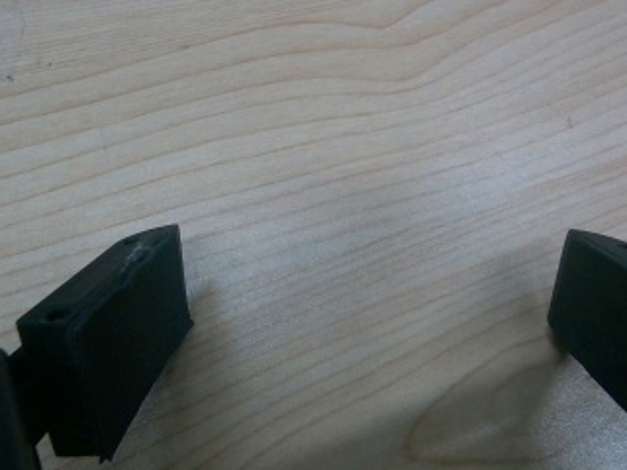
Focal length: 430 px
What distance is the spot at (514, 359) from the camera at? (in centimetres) 9.4 cm.
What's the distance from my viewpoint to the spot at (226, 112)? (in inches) That's 5.0 in.
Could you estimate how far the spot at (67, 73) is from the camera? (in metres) Its depth is about 0.137 m.
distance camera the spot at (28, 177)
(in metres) It's about 0.120 m away.
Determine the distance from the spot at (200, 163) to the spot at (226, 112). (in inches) Estimated: 0.7 in.
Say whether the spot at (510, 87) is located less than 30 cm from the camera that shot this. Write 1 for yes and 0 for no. 1
